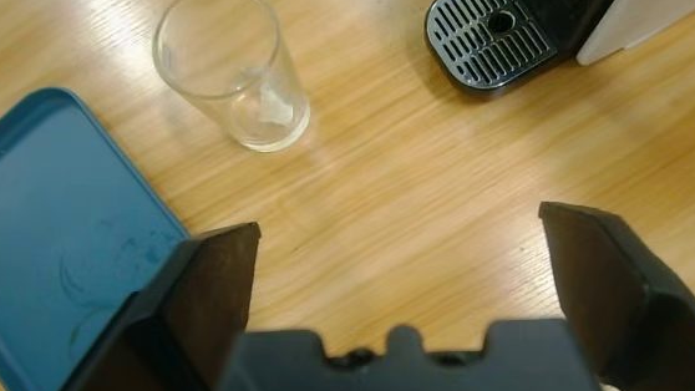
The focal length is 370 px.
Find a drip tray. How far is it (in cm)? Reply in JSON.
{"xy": [487, 40], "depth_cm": 25.9}
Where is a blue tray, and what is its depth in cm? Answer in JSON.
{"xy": [84, 232], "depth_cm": 27.3}
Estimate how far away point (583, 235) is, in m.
0.096
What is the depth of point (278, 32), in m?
0.209
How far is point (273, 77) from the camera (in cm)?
21.5
